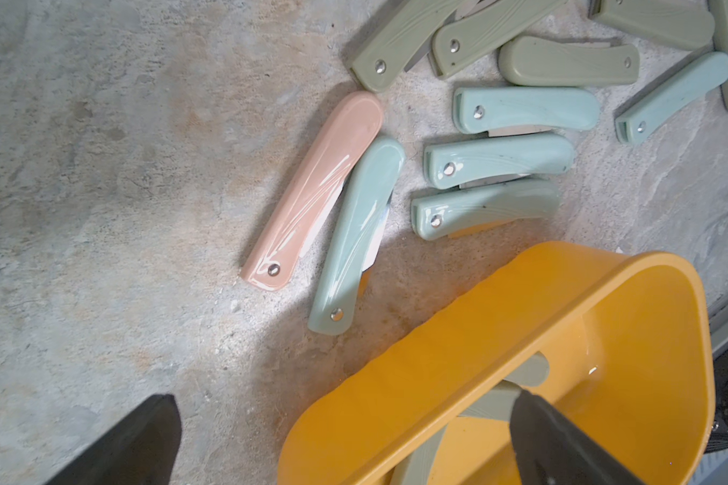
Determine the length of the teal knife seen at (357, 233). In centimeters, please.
9.5 centimeters
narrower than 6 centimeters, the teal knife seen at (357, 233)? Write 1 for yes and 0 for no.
1
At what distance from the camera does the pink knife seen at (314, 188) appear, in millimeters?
160 millimeters
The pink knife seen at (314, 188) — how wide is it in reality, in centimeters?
2.0 centimeters
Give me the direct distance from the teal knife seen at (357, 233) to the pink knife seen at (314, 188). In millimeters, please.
31 millimeters
